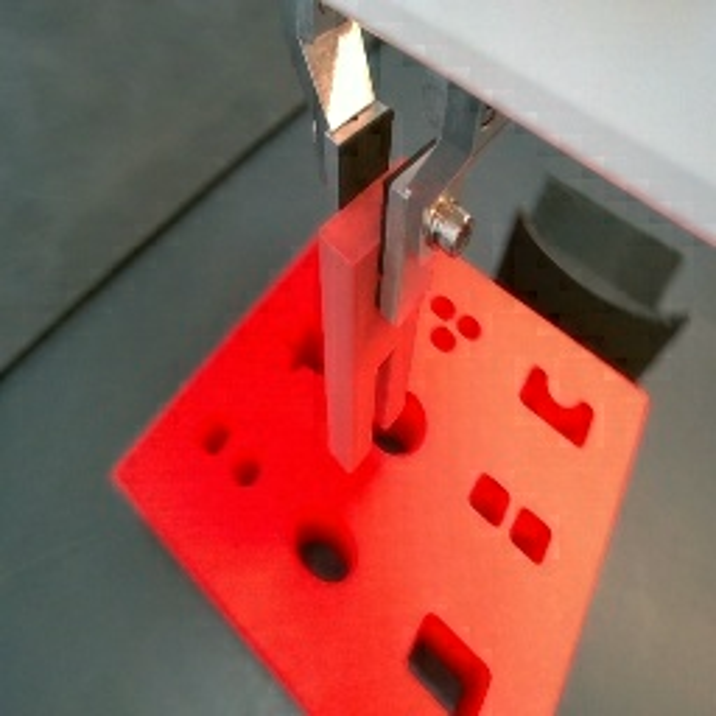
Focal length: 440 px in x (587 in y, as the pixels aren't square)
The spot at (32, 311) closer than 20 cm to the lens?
No.

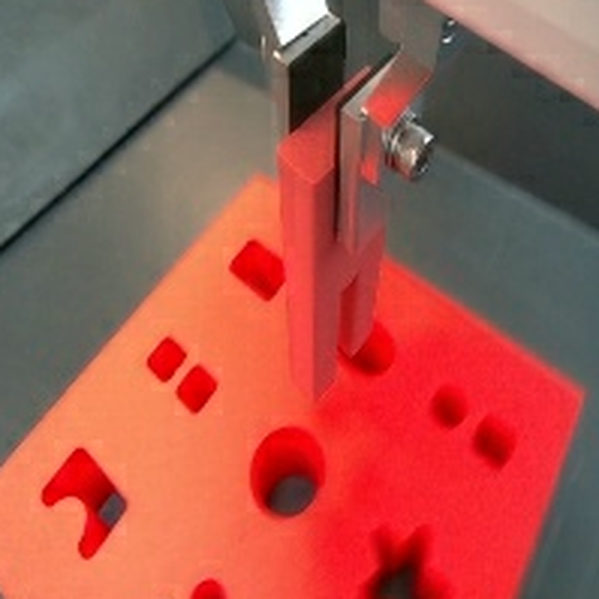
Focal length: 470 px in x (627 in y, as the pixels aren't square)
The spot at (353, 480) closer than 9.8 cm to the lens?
No.

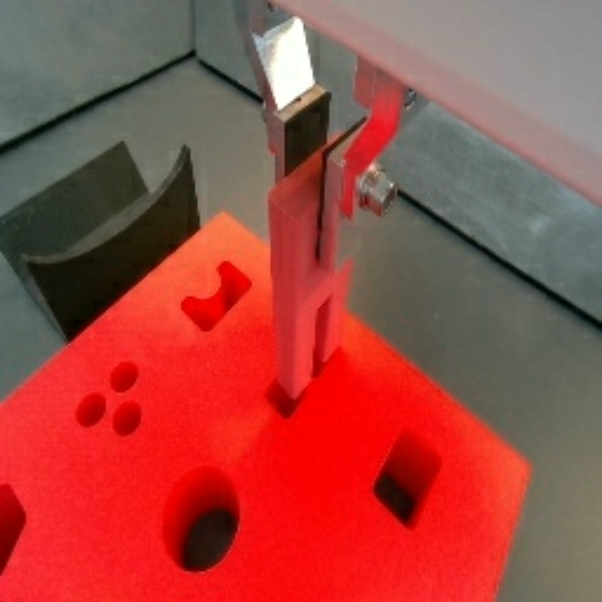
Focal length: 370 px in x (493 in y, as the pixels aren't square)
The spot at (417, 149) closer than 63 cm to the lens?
Yes.

